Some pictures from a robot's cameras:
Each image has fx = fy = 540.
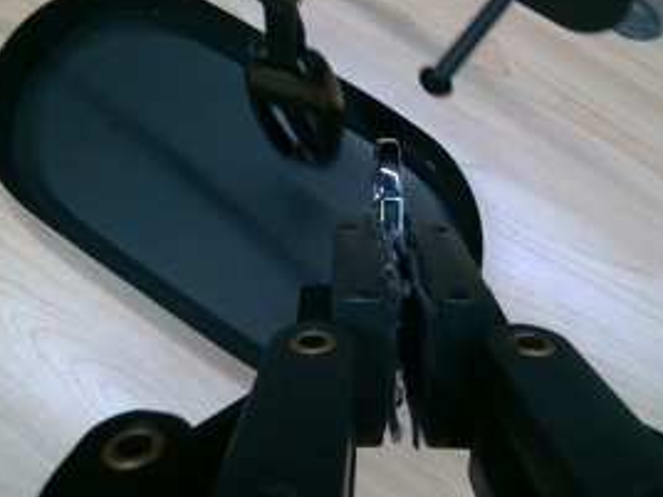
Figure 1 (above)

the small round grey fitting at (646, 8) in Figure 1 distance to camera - 342 millimetres
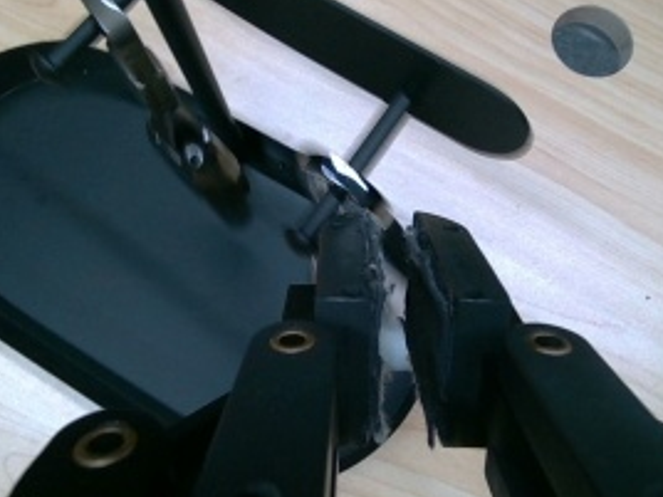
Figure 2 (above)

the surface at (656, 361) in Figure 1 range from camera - 291 millimetres
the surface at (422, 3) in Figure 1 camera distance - 339 millimetres
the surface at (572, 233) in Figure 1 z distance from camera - 307 millimetres
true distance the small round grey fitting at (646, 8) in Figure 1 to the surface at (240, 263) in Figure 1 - 308 millimetres
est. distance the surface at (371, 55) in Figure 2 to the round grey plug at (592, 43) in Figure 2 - 283 millimetres
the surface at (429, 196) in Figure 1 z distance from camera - 310 millimetres
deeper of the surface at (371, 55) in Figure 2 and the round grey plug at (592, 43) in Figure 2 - the round grey plug at (592, 43) in Figure 2
